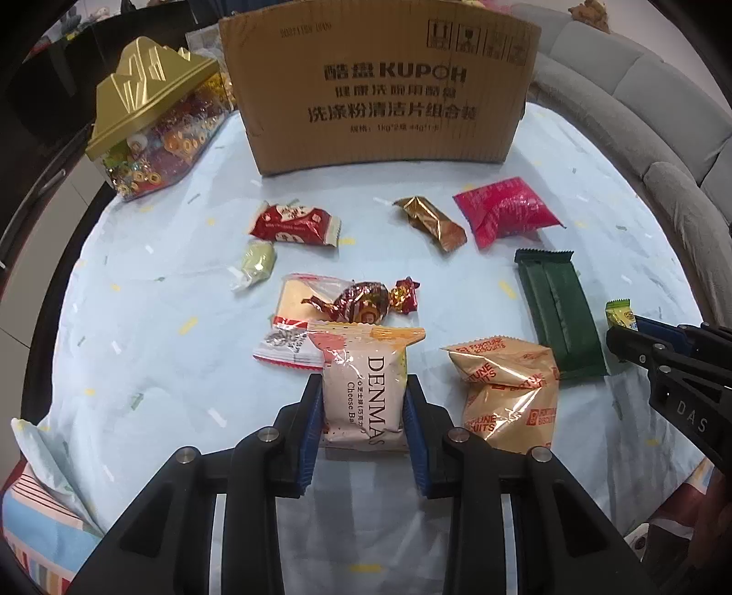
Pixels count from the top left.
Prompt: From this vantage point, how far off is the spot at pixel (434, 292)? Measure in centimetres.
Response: Roughly 16.2 cm from the viewpoint.

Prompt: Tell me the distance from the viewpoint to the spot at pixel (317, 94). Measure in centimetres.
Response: 15.7 cm or so.

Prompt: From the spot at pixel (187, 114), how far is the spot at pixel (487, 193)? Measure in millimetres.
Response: My estimate is 328 mm.

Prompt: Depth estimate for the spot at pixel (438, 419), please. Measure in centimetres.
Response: Depth: 8.5 cm.

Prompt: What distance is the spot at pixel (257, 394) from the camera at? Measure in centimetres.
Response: The depth is 13.8 cm.

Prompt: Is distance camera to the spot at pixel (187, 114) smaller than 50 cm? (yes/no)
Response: Yes.

